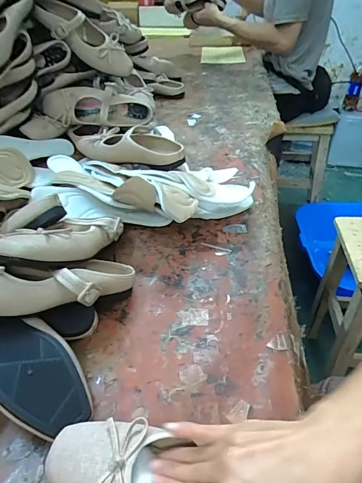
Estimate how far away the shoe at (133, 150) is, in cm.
71.0
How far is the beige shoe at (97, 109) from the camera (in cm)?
81.5
